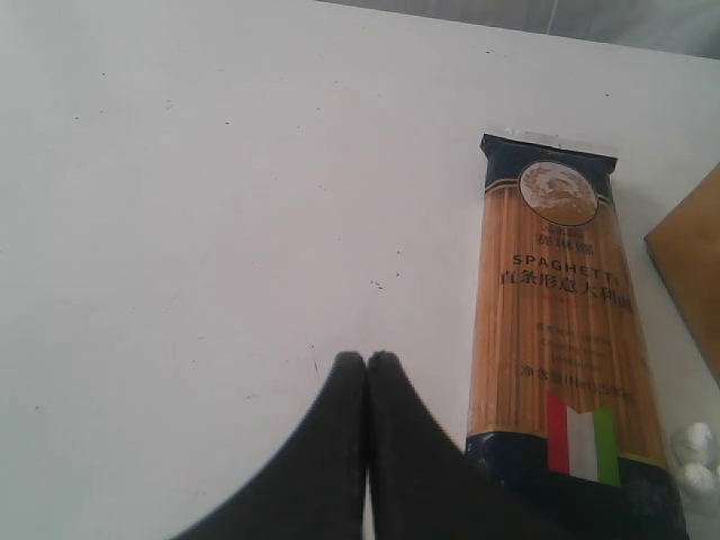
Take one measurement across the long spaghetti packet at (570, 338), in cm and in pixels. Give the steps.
Physical span ≈ 9.0 cm
Endpoints: (474, 357), (639, 326)
Span in pixels = √((639 - 474)² + (357 - 326)²) = 168 px
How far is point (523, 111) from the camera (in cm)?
51.4
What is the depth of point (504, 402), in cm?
25.2
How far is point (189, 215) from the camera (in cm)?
36.8
